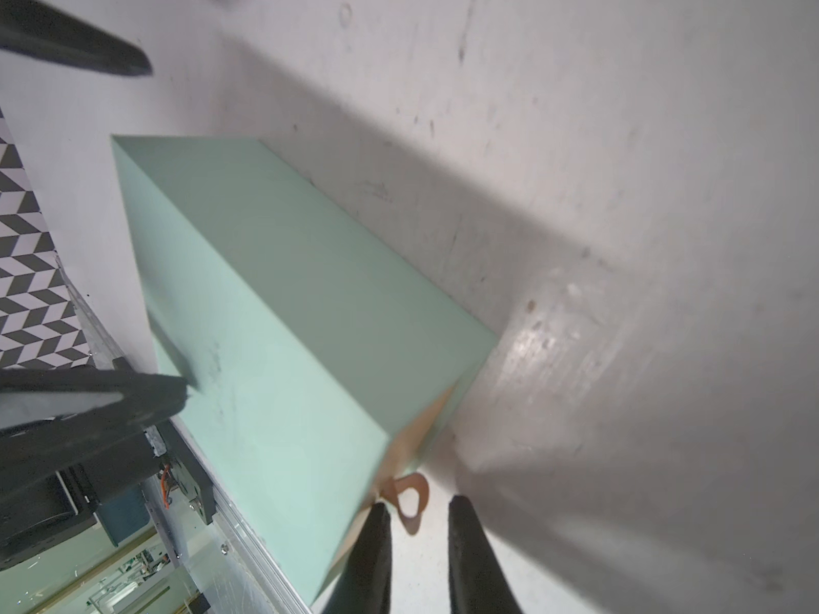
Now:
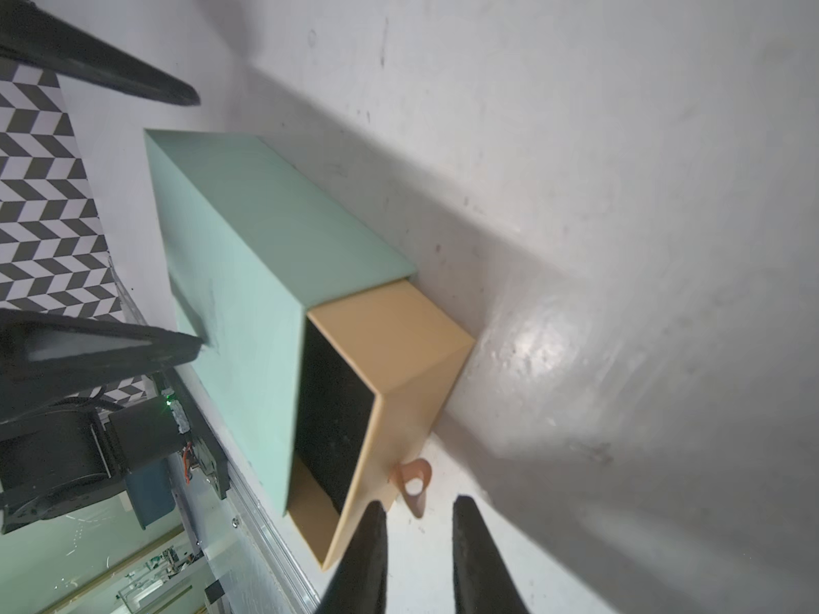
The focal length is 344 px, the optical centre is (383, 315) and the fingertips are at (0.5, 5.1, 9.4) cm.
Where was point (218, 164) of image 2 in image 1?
[213, 184]
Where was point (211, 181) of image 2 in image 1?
[207, 210]
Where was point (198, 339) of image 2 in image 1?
[183, 380]
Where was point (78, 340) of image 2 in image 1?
[23, 403]
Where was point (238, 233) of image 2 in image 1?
[248, 285]
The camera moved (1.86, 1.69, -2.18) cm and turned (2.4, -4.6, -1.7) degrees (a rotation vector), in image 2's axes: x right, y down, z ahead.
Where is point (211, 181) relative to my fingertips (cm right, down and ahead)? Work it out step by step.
Same point in image 1: (207, 210)
Lens distortion: small, but non-square pixels can throw off triangulation
Depth by eye ≈ 10.6 cm
Right of the camera ≈ -5.3 cm
Down from the camera ≈ -3.9 cm
From the fingertips = (right, down, depth) − fingertips = (-5.3, -3.9, 10.6) − (0.5, 5.1, 9.4) = (-5.8, -9.0, 1.2) cm
Between the fingers? no
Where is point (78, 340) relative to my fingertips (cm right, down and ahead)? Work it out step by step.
Same point in image 1: (23, 403)
Lens distortion: small
Without the rotation = (23, 403) rotated by (-2.4, 4.6, 1.7) degrees = (71, 402)
Disparity in y = 402 − 340 = 62 px
Pixels from centre = 402 − 315 = 87 px
Depth = (focal length × move down − pixels from centre × move ahead) / disparity = (344 × 1.69 − 87 × (-2.18)) / 62 = (581.36 − (-189.66)) / 62 = 771.02 / 62 = 12.4 cm
Right of the camera = (x − centre x) × depth / focal length = (78 − 383) × 12.4 / 344 = -11.0 cm
Down from the camera = (y − centre y) × depth / focal length = (340 − 315) × 12.4 / 344 = 0.9 cm
From the fingertips = (right, down, depth) − fingertips = (-11.0, 0.9, 12.4) − (0.5, 5.1, 9.4) = (-11.5, -4.2, 3.0) cm
Between the fingers? no
